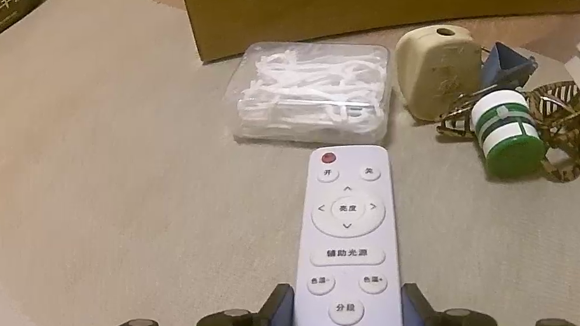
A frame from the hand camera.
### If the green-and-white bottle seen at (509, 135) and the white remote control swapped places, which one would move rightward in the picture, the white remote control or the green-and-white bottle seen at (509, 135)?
The white remote control

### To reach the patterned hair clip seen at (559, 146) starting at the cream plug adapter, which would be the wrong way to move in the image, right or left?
Left

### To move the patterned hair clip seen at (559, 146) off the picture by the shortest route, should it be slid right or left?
Right

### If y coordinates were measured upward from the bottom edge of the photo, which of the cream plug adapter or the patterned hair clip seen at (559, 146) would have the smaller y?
The patterned hair clip

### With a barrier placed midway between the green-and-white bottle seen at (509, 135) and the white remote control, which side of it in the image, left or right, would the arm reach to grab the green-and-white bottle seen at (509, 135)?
Right

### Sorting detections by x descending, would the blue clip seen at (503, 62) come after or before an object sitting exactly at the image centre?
Before

